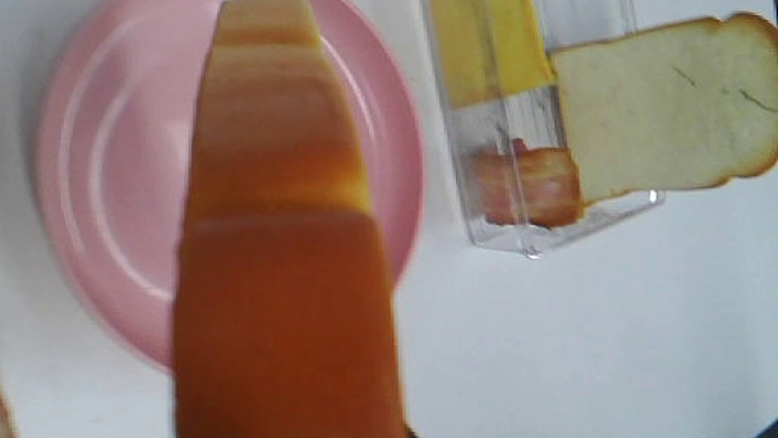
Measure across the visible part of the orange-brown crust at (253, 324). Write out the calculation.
True size ≈ 1.9 cm
Edge pixels: (174, 326), (393, 321)
Size in pixels = √((393 − 174)² + (326 − 321)²) = 219 px
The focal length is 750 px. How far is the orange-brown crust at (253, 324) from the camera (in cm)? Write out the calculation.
Distance = focal length × true size / size in pixels = 750 × 1.9 / 219 = 6.5 cm
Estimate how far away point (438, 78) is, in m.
0.46
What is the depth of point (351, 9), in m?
0.39
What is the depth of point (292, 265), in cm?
6.6
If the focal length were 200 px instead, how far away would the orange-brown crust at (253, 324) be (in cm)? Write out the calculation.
Distance = focal length × true size / size in pixels = 200 × 1.9 / 219 = 1.7 cm
